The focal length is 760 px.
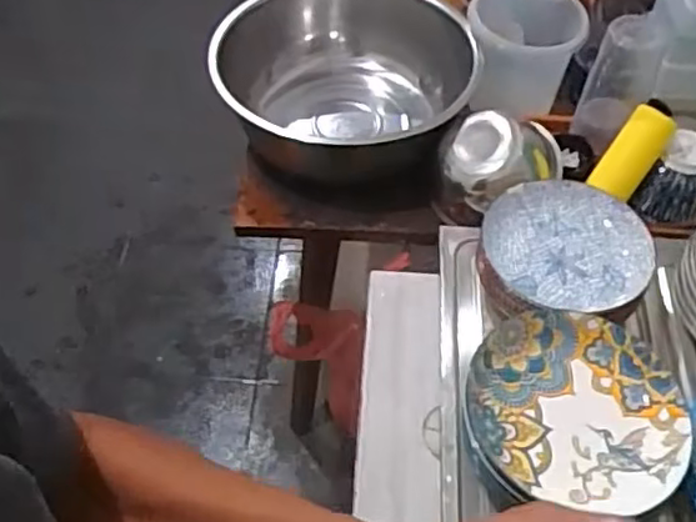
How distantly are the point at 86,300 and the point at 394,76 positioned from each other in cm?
105.7

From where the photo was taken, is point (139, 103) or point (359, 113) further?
point (139, 103)

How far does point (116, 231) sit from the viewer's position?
2029 millimetres

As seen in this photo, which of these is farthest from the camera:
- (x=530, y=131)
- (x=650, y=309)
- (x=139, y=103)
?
(x=139, y=103)

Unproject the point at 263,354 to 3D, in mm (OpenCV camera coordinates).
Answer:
(-195, 214, 1762)

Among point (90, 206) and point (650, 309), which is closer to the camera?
point (650, 309)

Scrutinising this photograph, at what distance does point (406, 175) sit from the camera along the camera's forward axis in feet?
3.574

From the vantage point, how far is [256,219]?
3.539ft

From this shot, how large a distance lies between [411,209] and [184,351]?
2.965 ft

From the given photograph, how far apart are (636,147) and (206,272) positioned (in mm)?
1173

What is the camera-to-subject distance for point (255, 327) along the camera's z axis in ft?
5.938

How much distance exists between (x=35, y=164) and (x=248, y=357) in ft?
2.967

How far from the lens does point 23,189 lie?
2.085 m

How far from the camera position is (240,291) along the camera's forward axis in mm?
1875

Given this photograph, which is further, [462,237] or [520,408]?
[462,237]

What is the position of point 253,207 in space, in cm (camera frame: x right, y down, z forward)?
(-13.4, -7.5, 108.3)

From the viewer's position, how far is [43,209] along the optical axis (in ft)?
6.732

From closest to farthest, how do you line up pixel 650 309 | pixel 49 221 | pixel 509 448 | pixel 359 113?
pixel 509 448 → pixel 650 309 → pixel 359 113 → pixel 49 221

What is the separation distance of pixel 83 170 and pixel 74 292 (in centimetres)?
42.1

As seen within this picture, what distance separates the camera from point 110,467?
46.9 centimetres

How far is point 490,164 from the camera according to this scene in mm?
992

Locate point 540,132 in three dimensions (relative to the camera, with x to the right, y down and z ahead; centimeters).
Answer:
(26.7, -17.8, 105.7)

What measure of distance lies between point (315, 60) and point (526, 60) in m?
0.341
